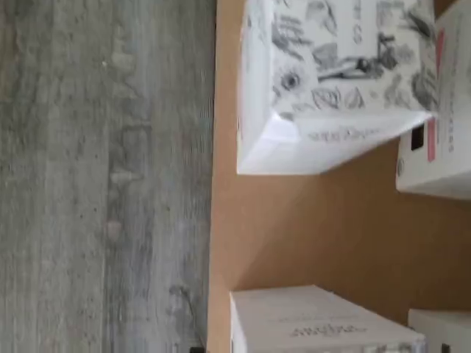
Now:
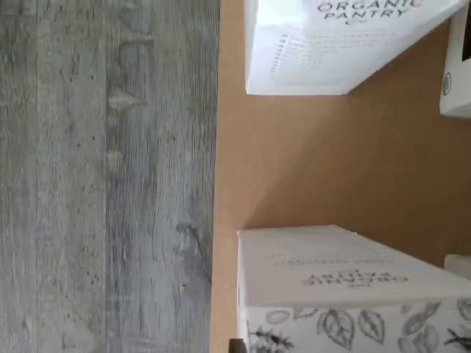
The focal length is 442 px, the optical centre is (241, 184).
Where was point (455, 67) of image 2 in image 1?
[406, 155]
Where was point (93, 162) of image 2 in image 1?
[94, 231]
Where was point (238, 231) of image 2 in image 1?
[230, 292]
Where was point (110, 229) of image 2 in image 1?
[107, 293]
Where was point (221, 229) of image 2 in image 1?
[215, 290]
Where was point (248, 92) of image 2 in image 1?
[238, 172]
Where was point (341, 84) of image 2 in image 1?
[315, 169]
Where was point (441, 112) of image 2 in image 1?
[397, 189]
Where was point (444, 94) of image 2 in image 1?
[399, 175]
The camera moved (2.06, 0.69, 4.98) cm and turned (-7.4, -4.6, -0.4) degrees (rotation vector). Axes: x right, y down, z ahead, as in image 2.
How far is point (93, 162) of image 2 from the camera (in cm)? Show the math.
Same point in image 1: (94, 231)
Lens distortion: small
With the camera's turn undone = (94, 231) rotated by (7.4, 4.6, 0.4) degrees = (133, 172)
Disparity in x = 133 - 93 = 40 px
Pixels from centre = 133 - 241 = -108 px
Depth = (focal length · move right - pixels from centre · move ahead) / disparity = (442 · 2.06 - (-108) · 4.98) / 40 = (910.52 - (-537.84)) / 40 = 1448.36 / 40 = 36.2 cm
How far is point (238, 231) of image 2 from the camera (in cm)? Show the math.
Same point in image 1: (230, 292)
Lens distortion: small
With the camera's turn undone = (230, 292) rotated by (7.4, 4.6, 0.4) degrees = (265, 233)
Disparity in x = 265 - 238 = 27 px
Pixels from centre = 265 - 241 = 24 px
Depth = (focal length · move right - pixels from centre · move ahead) / disparity = (442 · 2.06 - 24 · 4.98) / 27 = (910.52 - 119.52) / 27 = 791 / 27 = 29.3 cm
